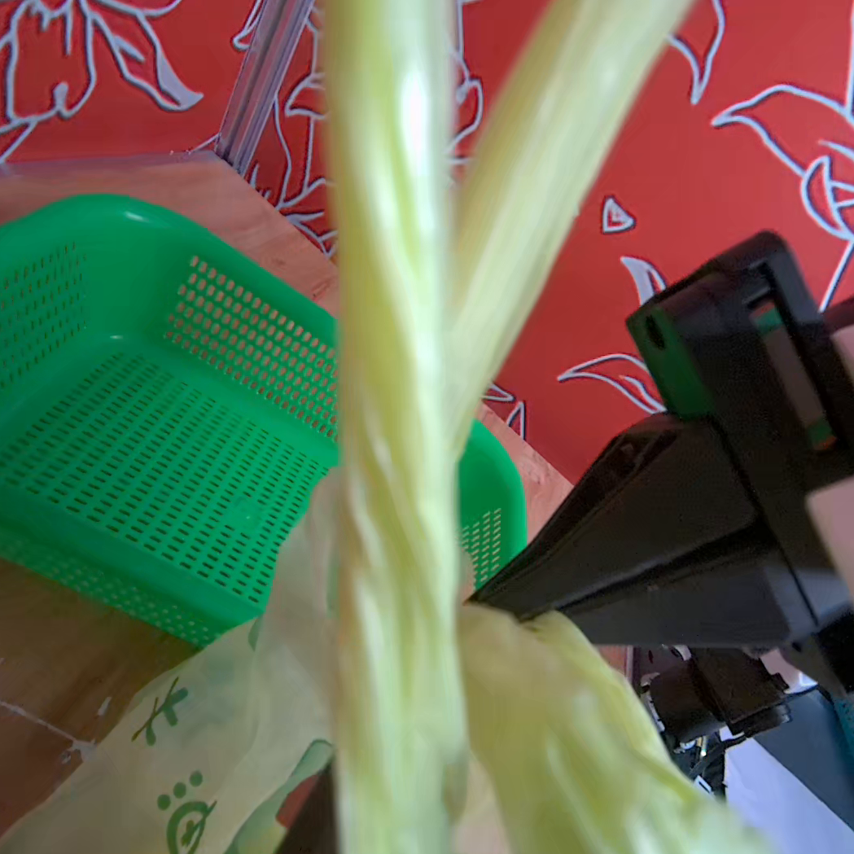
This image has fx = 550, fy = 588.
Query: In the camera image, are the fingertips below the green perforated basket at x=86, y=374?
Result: Yes.
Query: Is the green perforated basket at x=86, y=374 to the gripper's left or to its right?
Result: Pretty sure it's left.
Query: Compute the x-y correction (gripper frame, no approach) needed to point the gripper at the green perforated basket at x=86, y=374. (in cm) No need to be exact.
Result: You'd move 26 cm to the left and 3 cm down.
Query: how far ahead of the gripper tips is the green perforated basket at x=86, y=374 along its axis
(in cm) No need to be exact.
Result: 31 cm ahead.
